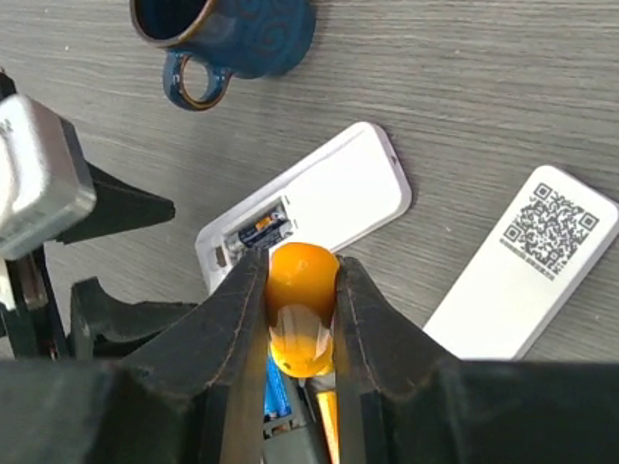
Along the viewing direction, how far away is pixel (344,168)?
A: 28.5 cm B: 61.8 cm C: 42.0 cm D: 91.0 cm
A
How far does pixel (400,127) lie from the point of view of this shot?
A: 27.6 cm B: 54.8 cm C: 108.5 cm D: 215.1 cm
A
Say how far pixel (487,71) is from pixel (80,275).
A: 19.8 cm B: 12.0 cm C: 54.0 cm D: 32.7 cm
D
Pick the nearer of pixel (580,332) and pixel (80,275).
A: pixel (580,332) B: pixel (80,275)
A
From the camera, how far is pixel (487,71)?
A: 25.1 cm B: 43.7 cm
A
